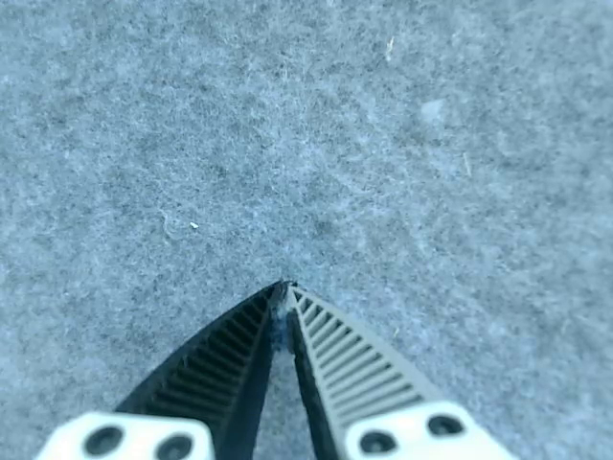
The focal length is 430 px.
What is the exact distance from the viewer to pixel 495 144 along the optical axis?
12.5cm

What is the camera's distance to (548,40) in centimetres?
12.3

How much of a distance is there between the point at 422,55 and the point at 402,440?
0.344 feet

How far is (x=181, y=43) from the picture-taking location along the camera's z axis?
0.463ft

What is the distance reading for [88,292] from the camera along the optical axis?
0.467ft

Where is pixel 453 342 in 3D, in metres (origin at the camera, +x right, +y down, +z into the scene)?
(0.042, 0.032, 0.125)

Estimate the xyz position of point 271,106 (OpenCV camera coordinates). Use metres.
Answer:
(-0.011, -0.039, 0.135)

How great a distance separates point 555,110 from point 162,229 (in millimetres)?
123

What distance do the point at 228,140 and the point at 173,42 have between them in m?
0.04

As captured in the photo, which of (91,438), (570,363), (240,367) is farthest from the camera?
(570,363)

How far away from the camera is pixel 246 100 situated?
5.38 inches

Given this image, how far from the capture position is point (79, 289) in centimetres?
14.3

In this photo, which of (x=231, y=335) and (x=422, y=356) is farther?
(x=422, y=356)

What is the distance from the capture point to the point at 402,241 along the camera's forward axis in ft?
0.42

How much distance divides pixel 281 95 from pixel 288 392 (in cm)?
9.1

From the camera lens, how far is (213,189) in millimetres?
137

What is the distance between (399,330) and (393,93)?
0.229ft

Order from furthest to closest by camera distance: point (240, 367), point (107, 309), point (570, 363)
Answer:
point (107, 309) > point (570, 363) > point (240, 367)

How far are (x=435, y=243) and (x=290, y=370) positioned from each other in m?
0.06

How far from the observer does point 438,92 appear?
12.7cm

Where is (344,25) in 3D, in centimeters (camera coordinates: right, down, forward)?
(1.2, -6.3, 13.3)

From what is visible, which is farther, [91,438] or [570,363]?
[570,363]

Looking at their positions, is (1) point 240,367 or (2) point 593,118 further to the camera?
(2) point 593,118
